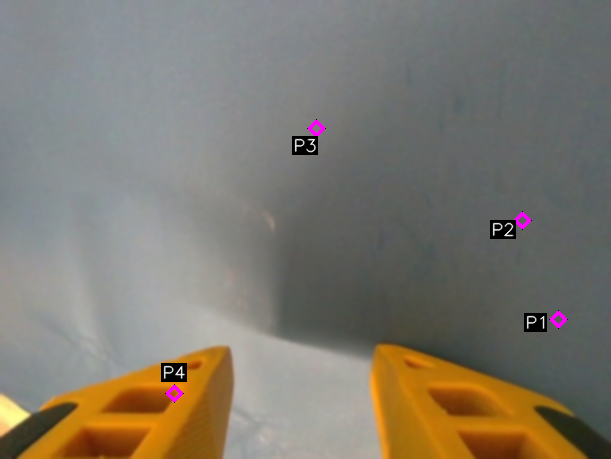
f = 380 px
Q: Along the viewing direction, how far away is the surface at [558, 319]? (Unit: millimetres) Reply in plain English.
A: It's 71 mm away.
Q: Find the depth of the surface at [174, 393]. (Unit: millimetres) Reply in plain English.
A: Its depth is about 71 mm.
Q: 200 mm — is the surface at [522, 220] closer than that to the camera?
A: Yes.
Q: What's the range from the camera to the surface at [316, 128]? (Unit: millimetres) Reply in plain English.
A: 79 mm or so.
